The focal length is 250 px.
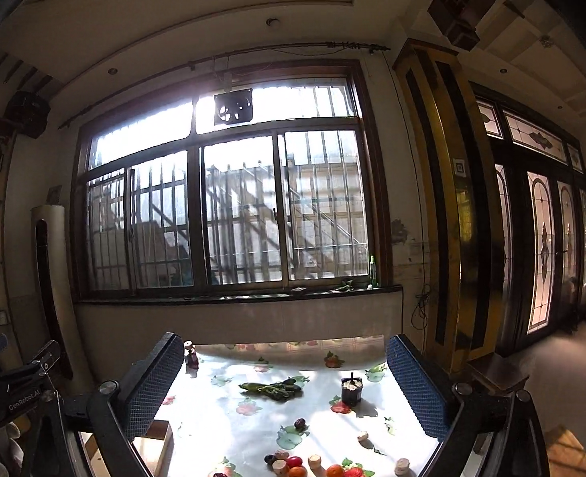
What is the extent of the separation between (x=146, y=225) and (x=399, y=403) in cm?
198.7

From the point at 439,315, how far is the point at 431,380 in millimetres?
1678

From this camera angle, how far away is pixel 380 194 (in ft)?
5.04

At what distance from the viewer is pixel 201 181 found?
170.6 cm

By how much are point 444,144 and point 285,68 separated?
1.25 metres

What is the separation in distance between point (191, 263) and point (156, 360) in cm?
179.5

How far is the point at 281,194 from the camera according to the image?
1.68m

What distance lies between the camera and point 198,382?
708 mm

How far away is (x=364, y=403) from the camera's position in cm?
55.8

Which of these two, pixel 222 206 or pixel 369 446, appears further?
pixel 222 206

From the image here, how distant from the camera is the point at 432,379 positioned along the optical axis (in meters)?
0.07

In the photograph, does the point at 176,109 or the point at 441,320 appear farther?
the point at 176,109

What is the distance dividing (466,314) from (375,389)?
0.97 meters

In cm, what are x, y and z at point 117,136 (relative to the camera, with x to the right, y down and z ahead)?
(-162.2, -101.4, 174.0)

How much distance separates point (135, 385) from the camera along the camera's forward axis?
60 mm

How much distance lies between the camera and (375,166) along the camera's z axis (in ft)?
5.07

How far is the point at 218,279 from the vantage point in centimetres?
171.2

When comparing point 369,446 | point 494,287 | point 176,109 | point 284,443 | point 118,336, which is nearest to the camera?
point 369,446

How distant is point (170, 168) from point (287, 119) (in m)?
0.97

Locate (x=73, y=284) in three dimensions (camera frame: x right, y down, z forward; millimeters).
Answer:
(-2040, 364, 1583)

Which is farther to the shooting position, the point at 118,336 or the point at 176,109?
the point at 176,109

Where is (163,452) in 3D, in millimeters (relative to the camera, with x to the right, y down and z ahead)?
(-300, 484, 345)

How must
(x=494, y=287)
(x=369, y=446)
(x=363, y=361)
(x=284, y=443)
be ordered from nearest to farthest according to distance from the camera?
(x=369, y=446)
(x=284, y=443)
(x=363, y=361)
(x=494, y=287)
